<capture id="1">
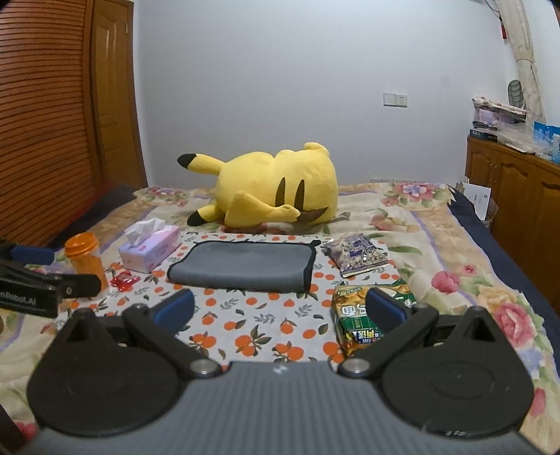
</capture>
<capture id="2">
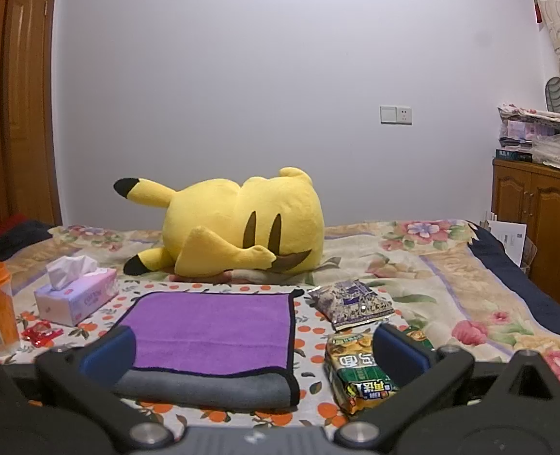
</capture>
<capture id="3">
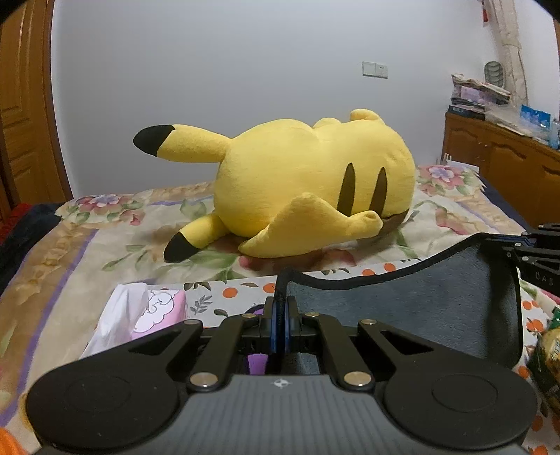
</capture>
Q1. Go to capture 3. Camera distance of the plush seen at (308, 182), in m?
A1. The distance between the lens and the plush seen at (308, 182) is 0.404 m.

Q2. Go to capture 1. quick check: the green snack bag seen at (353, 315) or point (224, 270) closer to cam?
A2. Measured from the camera, the closer of the green snack bag seen at (353, 315) and point (224, 270) is the green snack bag seen at (353, 315).

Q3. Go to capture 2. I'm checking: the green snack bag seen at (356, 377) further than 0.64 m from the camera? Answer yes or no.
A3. no

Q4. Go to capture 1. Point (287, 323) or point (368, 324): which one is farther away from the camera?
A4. Checking point (287, 323) against point (368, 324), the farther from the camera turns out to be point (287, 323).

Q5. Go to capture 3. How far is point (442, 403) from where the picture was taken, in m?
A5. The distance between the camera and point (442, 403) comes out to 0.043 m.

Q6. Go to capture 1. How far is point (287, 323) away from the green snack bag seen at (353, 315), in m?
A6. Measured point to point, point (287, 323) and the green snack bag seen at (353, 315) are 0.112 m apart.

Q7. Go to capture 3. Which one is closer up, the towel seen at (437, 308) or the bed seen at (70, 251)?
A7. Looking at the towel seen at (437, 308) and the bed seen at (70, 251), the camera sits closer to the towel.

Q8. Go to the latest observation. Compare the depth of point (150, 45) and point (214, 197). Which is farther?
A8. Of the two, point (150, 45) and point (214, 197), the farther is point (150, 45).

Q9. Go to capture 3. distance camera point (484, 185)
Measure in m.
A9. The depth at point (484, 185) is 0.723 m.

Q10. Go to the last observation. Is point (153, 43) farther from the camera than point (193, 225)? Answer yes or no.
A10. yes

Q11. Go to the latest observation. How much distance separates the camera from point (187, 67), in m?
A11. The camera sees point (187, 67) at a depth of 1.104 m.

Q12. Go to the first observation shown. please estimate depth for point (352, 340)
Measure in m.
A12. As far as I can tell, point (352, 340) is 0.332 m from the camera.

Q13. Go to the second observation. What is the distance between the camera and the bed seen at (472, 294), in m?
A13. In camera coordinates, the bed seen at (472, 294) has a depth of 0.686 m.

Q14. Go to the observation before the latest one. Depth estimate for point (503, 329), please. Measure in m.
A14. Point (503, 329) has a depth from the camera of 0.535 m.

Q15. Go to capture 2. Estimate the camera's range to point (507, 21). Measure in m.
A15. The estimated depth of point (507, 21) from the camera is 1.555 m.

